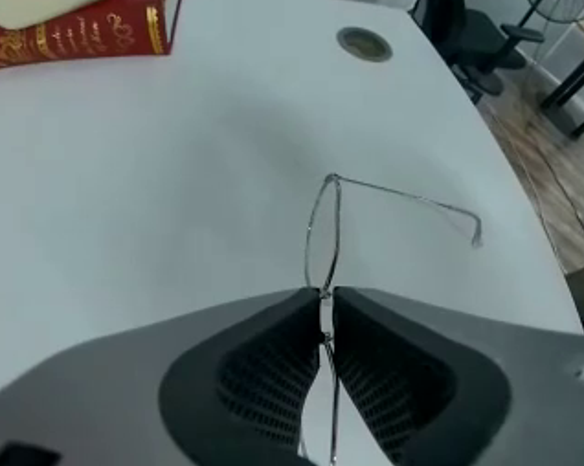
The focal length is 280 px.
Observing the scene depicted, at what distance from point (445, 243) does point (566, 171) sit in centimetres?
242.5

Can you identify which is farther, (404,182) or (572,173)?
(572,173)

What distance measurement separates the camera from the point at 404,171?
0.20 metres

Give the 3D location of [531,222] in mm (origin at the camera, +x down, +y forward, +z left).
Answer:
(5, 209, -220)

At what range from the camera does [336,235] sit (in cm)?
17.9

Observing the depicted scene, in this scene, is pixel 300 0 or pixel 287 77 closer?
pixel 287 77

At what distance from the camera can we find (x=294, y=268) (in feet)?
0.56

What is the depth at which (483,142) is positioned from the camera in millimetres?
234

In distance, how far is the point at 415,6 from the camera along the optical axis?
39.80 inches

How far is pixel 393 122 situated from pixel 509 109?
227.3 centimetres

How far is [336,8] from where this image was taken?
0.907 ft

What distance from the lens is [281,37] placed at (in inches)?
9.30

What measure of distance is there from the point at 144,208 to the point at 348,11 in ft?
1.10

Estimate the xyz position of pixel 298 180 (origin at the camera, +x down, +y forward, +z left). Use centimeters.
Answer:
(-3.5, 18.7, -0.4)

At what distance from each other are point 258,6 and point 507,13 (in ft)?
10.48

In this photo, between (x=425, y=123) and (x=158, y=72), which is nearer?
(x=158, y=72)

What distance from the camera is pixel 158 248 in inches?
6.27
